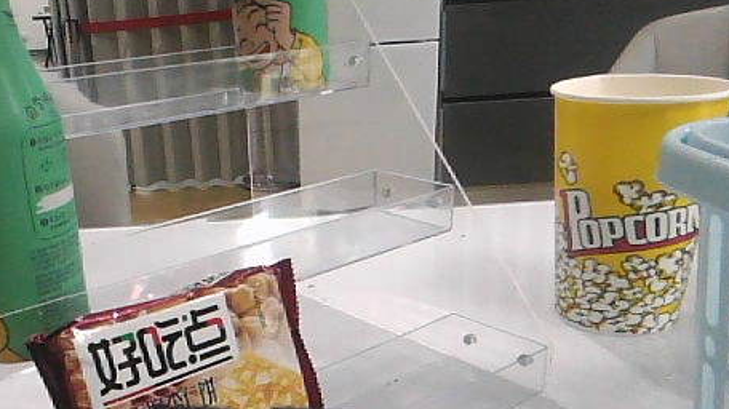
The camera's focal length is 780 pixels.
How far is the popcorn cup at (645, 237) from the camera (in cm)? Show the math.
Real span ≈ 19.5 cm
Edge pixels: (645, 74), (645, 331)
Apparent span = 331 - 74 = 257 px
Distance = focal length * real span / apparent span = 780 * 19.5 / 257 = 59.2 cm
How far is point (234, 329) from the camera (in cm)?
38.8
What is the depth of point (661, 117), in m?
0.509
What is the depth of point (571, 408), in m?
0.499
